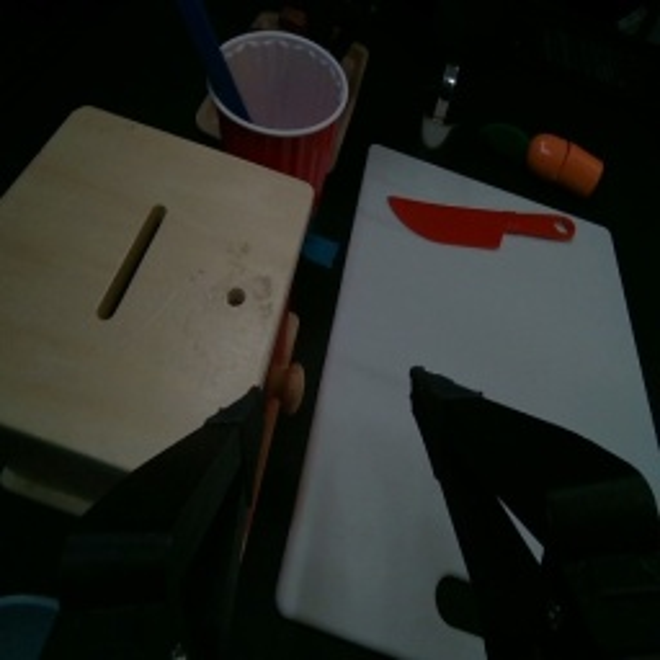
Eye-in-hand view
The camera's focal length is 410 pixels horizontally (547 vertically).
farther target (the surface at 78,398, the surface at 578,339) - The surface at 578,339
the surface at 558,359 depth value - 34.4 centimetres
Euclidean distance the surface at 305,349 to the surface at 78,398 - 17.4 centimetres
